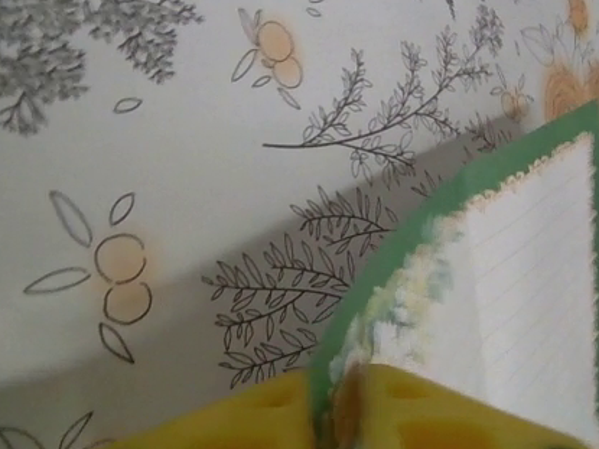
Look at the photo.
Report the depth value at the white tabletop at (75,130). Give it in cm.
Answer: 10.1 centimeters
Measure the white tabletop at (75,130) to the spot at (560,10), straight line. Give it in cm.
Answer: 21.6 centimeters
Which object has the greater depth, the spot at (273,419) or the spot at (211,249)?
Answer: The spot at (211,249)
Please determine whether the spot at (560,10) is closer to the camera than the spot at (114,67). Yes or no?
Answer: No
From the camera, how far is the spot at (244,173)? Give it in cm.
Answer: 12.3 centimeters
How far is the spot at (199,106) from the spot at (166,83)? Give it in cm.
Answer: 0.8 centimeters
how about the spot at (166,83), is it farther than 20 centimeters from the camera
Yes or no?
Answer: No
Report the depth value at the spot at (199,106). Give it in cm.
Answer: 11.7 centimeters
